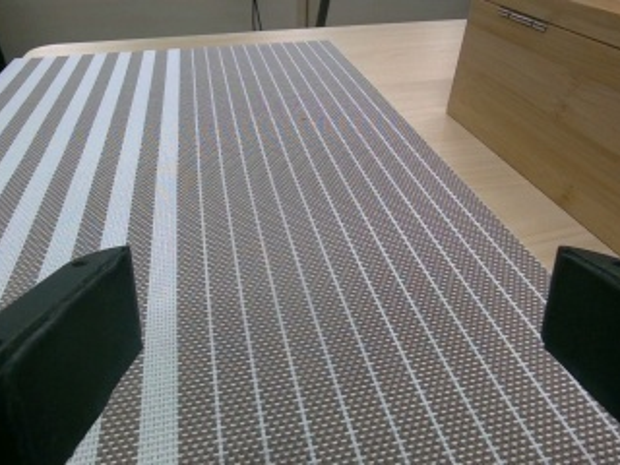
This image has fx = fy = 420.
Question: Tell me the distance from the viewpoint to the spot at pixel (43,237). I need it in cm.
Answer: 19 cm

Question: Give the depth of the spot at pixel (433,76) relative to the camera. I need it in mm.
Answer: 362 mm

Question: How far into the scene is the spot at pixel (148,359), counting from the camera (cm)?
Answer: 14 cm

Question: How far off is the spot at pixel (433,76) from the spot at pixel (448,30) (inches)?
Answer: 6 in

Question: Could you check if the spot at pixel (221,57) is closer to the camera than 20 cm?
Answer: nope

